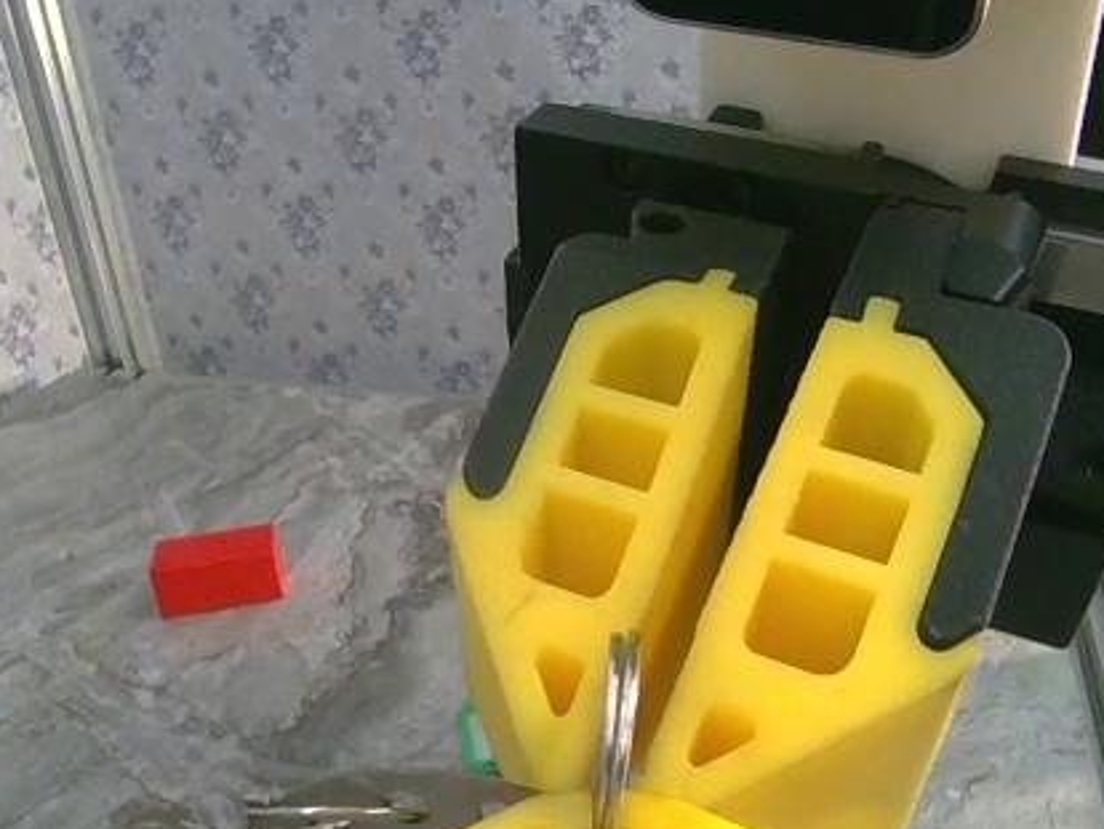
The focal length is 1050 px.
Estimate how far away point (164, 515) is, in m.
0.61
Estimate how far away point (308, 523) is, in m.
0.59
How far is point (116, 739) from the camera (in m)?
0.44
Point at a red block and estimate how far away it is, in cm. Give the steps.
Position in the image: (214, 569)
Edges: (154, 580), (283, 560)
Size in the image = √((283 - 154)² + (580 - 560)²) = 131 px
Real size ≈ 6.2 cm
Distance from the camera = focal length × real size / size in the image = 1050 × 6.2 / 131 = 49.7 cm
